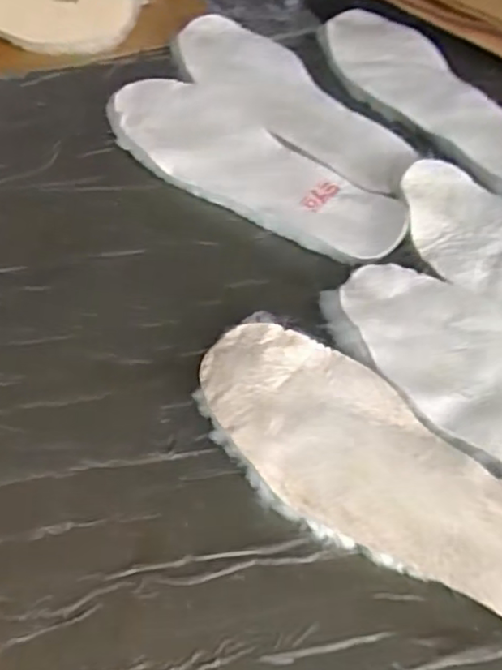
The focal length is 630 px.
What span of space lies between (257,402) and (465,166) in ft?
0.860

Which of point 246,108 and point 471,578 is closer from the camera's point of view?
point 471,578

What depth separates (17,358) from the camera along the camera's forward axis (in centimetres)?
37.4

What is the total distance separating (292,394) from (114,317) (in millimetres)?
126

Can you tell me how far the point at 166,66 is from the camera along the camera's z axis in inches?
21.56

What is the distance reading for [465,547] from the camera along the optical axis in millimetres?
305

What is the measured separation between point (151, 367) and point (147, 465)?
0.066m

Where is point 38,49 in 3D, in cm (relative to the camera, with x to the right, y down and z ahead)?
(-20.0, -26.9, 58.8)

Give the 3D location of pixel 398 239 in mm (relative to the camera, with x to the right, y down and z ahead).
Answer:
(97, -63, 427)

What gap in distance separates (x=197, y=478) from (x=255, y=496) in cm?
3.2

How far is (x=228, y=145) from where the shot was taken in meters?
0.480

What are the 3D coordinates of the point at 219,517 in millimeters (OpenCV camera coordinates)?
(-16, 93, 320)

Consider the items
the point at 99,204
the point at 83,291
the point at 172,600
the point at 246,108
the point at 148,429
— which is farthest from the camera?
the point at 246,108

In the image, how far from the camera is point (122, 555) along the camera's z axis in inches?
11.99

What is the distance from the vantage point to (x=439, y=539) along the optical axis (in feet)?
1.005

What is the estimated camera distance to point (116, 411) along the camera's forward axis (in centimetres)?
35.5

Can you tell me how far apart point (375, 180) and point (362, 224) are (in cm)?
4.4

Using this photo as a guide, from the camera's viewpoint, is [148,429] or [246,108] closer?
[148,429]

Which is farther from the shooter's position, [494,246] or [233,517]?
[494,246]

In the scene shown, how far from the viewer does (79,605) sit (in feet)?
0.949

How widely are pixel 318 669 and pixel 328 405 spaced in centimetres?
13.0

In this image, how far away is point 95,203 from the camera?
0.463m

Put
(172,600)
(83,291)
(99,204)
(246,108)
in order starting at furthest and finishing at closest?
(246,108)
(99,204)
(83,291)
(172,600)
